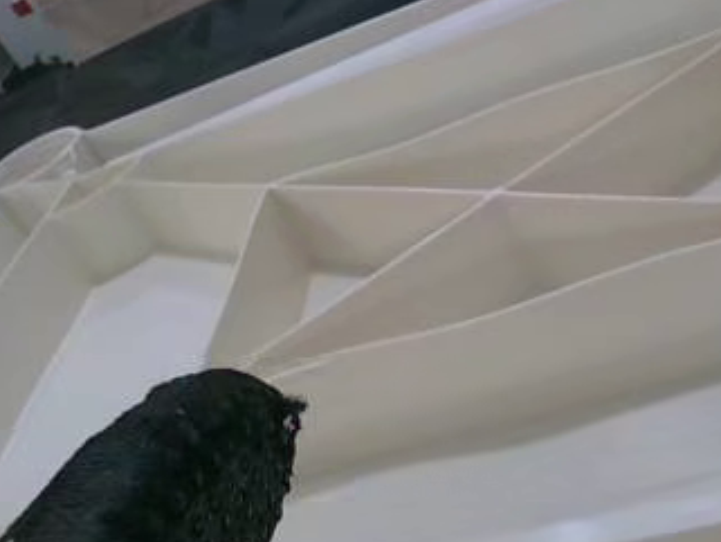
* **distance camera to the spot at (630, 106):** 239 millimetres
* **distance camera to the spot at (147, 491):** 76 millimetres
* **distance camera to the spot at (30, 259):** 363 millimetres
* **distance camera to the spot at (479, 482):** 192 millimetres
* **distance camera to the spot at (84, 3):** 1102 millimetres
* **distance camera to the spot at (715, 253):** 177 millimetres
